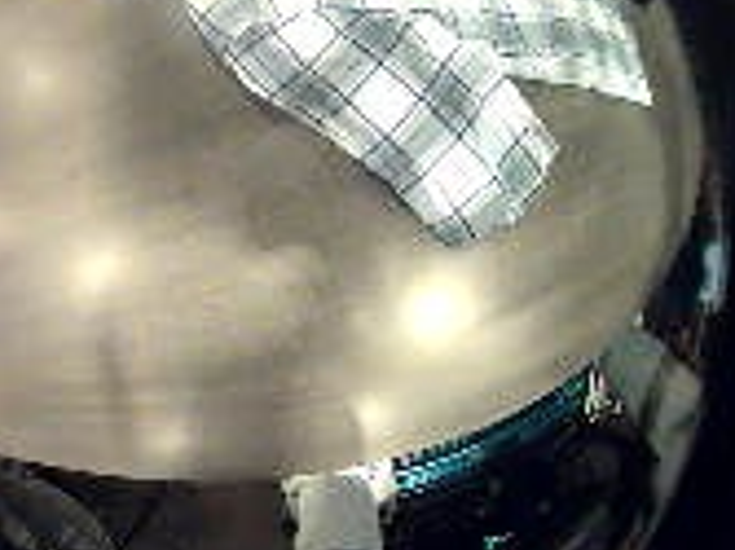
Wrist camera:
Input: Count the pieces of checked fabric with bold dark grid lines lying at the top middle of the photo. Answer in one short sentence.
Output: There is one piece of checked fabric with bold dark grid lines.
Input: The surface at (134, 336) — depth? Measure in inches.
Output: Approx. 9 in.
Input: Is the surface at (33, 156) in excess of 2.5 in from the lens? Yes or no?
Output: Yes.
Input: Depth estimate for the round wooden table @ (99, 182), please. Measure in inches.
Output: Approx. 7 in.
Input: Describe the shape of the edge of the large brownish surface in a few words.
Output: curved, like a rounded arc
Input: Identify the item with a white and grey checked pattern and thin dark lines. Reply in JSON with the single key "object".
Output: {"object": "plaid cloth"}
